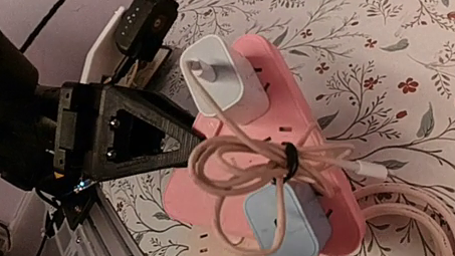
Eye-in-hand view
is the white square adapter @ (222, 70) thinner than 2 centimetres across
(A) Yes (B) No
(B) No
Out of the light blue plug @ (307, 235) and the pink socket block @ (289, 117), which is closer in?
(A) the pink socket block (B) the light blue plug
(B) the light blue plug
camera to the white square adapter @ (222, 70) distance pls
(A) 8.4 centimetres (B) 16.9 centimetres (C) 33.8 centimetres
(B) 16.9 centimetres
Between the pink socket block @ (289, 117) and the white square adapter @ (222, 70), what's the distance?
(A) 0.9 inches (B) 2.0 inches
(B) 2.0 inches
